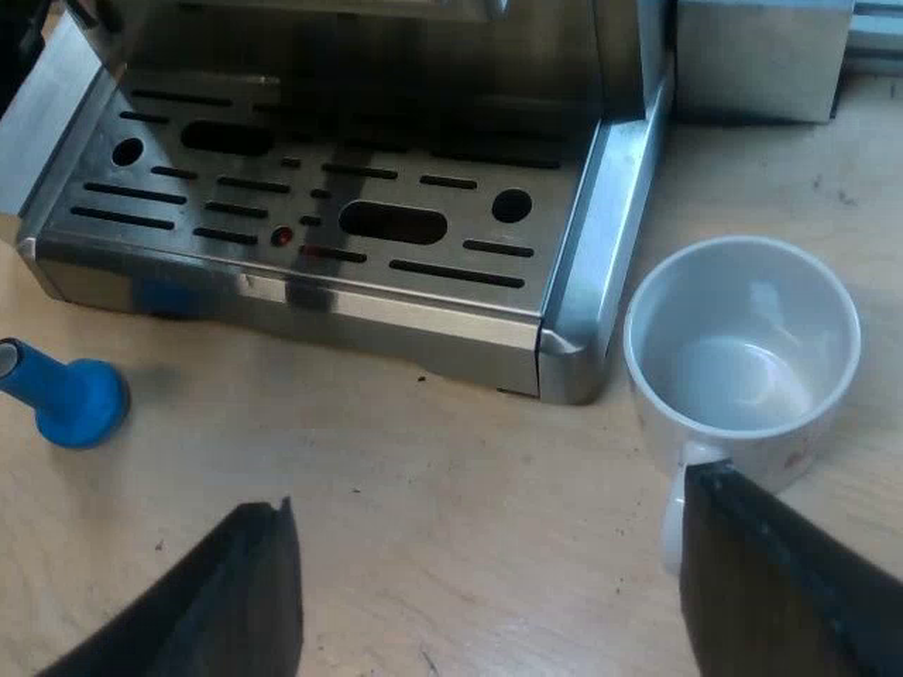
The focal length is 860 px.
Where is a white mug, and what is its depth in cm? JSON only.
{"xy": [741, 327], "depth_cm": 39.1}
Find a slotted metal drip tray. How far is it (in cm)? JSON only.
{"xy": [328, 189], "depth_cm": 43.1}
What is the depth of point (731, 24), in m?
0.400
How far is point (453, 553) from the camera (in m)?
0.402
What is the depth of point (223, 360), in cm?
47.2
